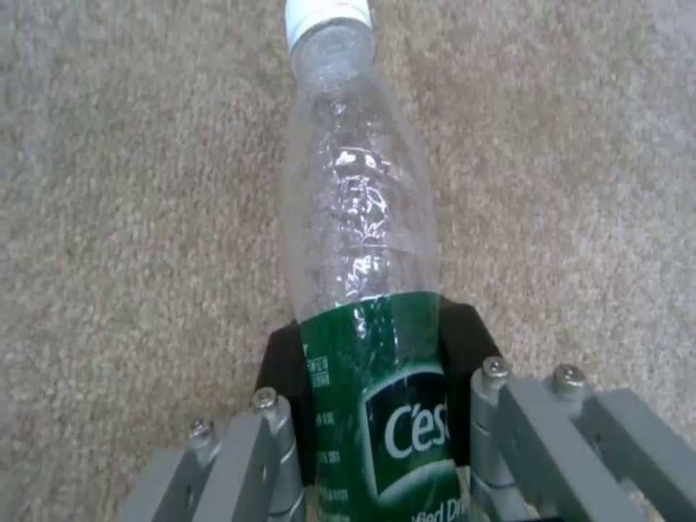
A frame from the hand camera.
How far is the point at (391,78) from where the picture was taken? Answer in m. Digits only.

0.16

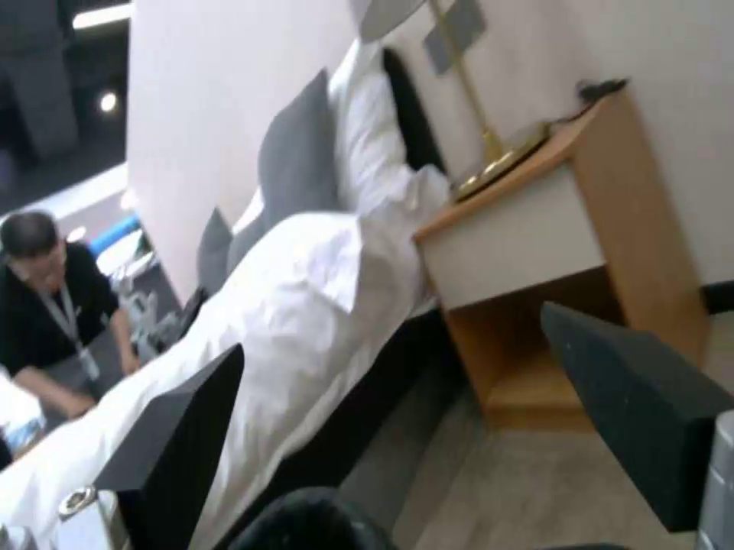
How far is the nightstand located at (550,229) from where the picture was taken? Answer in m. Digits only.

0.64

